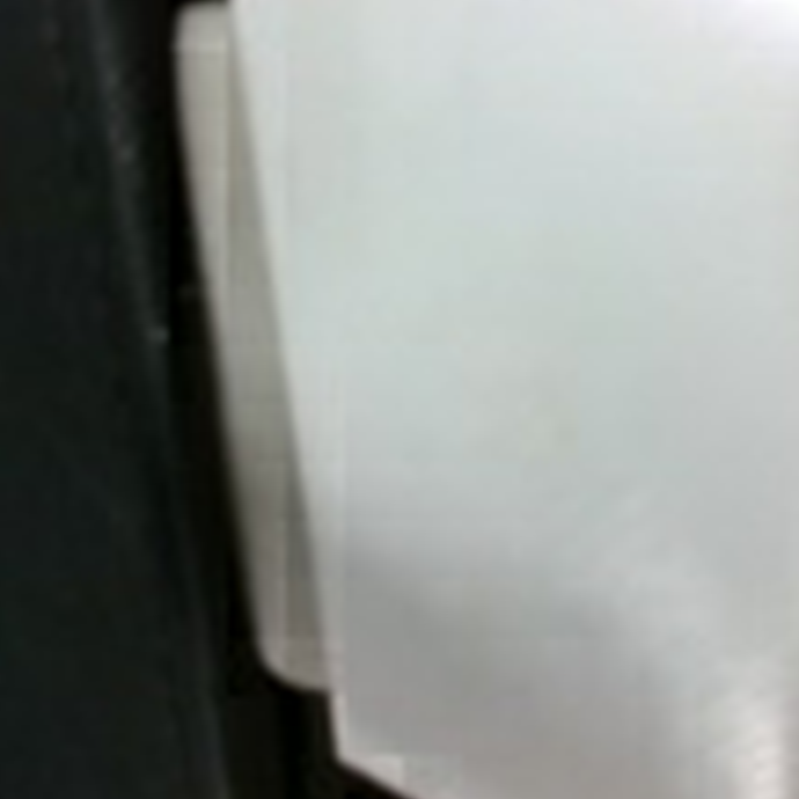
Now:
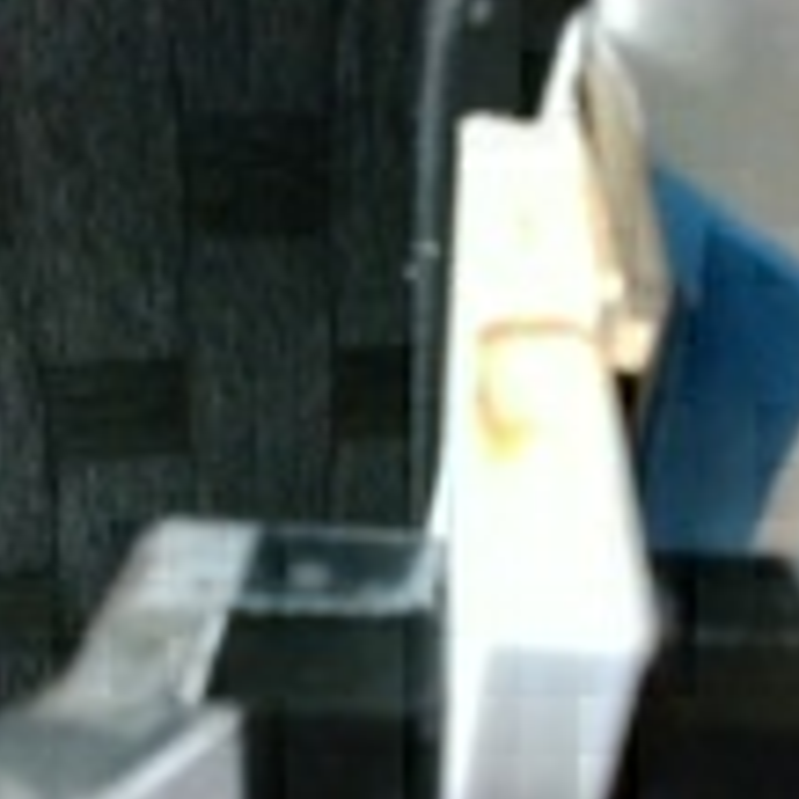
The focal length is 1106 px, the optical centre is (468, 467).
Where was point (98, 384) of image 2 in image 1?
out of view
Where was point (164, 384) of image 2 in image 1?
out of view
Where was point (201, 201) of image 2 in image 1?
out of view
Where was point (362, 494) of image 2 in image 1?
out of view
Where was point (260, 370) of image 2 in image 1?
out of view
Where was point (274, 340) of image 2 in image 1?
out of view
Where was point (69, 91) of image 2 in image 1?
out of view
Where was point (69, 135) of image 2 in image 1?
out of view
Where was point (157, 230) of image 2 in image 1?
out of view
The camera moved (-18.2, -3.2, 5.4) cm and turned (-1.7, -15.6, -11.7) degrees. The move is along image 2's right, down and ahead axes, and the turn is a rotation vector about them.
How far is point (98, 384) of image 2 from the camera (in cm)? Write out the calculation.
Same point in image 1: out of view, so can't triangulate
Depth ≈ 28.4 cm
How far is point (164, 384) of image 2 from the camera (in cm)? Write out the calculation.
Same point in image 1: out of view, so can't triangulate
Depth ≈ 28.8 cm
